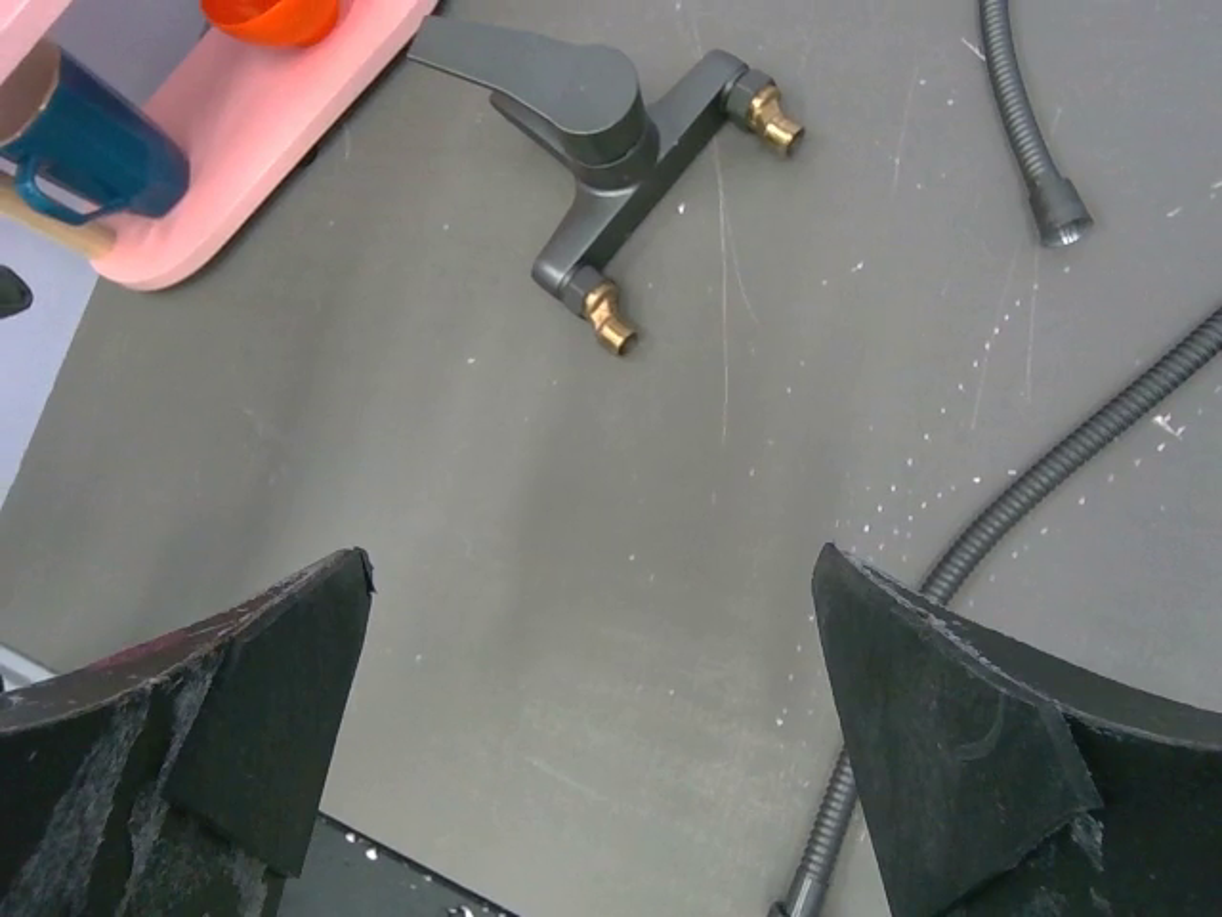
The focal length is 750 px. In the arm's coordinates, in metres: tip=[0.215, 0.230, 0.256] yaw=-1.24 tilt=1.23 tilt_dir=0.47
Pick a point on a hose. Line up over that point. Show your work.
Hose: pixel (1198, 348)
Spot straight below the gripper: (780, 656)
Error right in the picture ≈ 0.195 m
Error up in the picture ≈ 0.123 m
Picture right, in the arm's axes = (cos(yaw), sin(yaw)) = (cos(-1.24), sin(-1.24)) = (0.325, -0.946)
Picture up, in the arm's axes = (-sin(yaw), cos(yaw)) = (0.946, 0.325)
Move = error right * picture right + error up * picture up = 0.195 * (0.325, -0.946) + 0.123 * (0.946, 0.325) = (0.180, -0.144) m
New position = tip + move = (0.215, 0.230) + (0.180, -0.144) = (0.395, 0.086) m
Length of the move = sqrt(0.180^2 + (-0.144)^2) = 0.231 m
Already lined up (within 0.02 m)? 0.231 >= 0.02, so no
